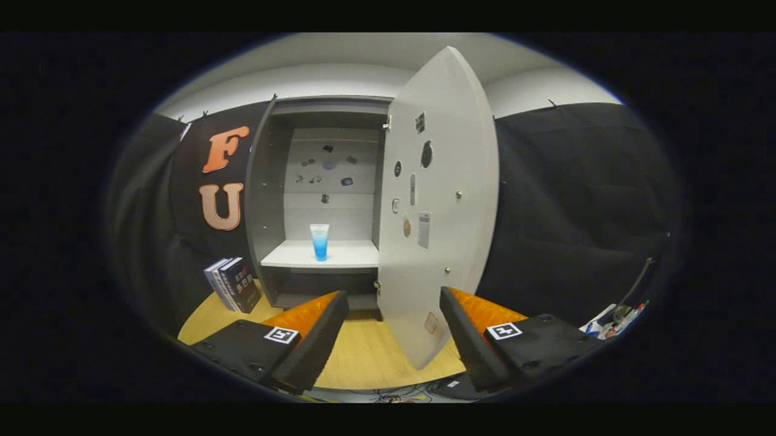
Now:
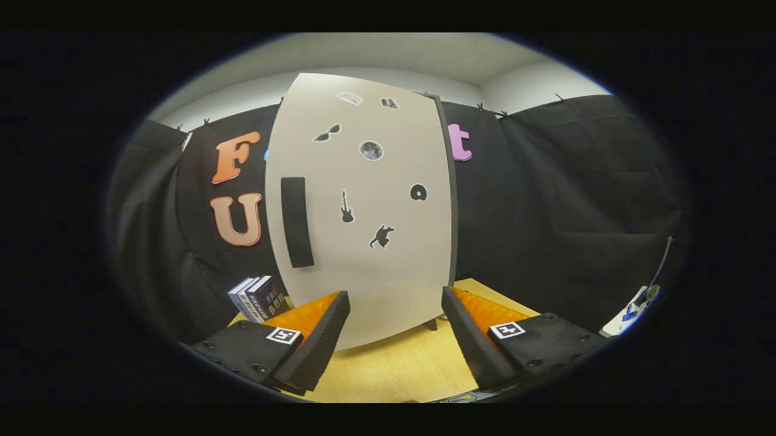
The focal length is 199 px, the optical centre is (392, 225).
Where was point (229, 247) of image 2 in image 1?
[211, 231]
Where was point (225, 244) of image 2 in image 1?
[208, 227]
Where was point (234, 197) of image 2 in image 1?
[220, 185]
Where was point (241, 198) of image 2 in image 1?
[226, 187]
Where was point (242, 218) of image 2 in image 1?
[225, 204]
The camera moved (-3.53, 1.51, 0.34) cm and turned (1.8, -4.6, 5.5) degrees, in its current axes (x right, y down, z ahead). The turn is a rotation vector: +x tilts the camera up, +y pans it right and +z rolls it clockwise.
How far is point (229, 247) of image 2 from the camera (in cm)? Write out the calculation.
Same point in image 1: (211, 231)
Lens distortion: too large to triangulate
Depth by eye ≈ 68.0 cm
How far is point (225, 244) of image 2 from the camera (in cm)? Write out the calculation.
Same point in image 1: (208, 227)
Lens distortion: too large to triangulate
Depth by eye ≈ 67.3 cm
